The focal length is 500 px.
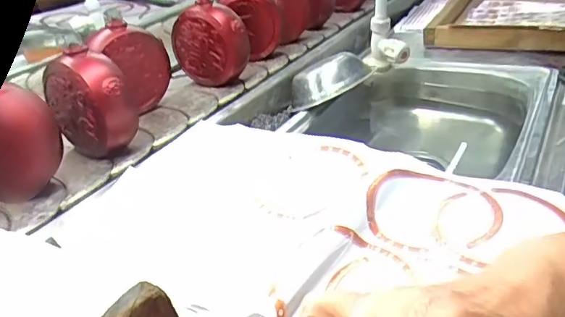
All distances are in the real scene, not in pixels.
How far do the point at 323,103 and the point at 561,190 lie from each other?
0.368m

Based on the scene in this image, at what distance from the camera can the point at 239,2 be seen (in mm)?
968

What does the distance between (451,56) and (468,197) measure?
530 millimetres

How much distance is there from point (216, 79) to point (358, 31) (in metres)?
0.422

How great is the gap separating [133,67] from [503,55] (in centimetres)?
70.0

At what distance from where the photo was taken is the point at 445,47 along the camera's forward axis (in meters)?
1.038

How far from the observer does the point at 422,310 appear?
191mm

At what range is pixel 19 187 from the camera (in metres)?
0.627

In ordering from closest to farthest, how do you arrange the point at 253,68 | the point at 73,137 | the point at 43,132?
1. the point at 43,132
2. the point at 73,137
3. the point at 253,68

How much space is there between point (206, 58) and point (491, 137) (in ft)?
1.608

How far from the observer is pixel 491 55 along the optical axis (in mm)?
1018

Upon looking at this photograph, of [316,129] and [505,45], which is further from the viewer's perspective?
[505,45]

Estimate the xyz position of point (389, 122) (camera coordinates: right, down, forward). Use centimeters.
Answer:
(20.5, -6.9, 96.9)

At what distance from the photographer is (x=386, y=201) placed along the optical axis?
0.575 meters

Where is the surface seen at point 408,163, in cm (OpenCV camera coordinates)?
(15.2, 0.7, 60.6)

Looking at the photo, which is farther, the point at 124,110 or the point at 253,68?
the point at 253,68

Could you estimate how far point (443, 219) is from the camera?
56.4cm

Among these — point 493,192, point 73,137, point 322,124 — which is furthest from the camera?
point 322,124

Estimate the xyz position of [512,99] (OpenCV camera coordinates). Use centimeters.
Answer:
(40.2, -10.3, 88.1)

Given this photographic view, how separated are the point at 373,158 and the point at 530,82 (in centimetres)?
40.3

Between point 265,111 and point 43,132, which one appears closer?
point 43,132

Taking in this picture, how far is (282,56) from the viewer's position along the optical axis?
1008 mm

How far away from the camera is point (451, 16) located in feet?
4.322
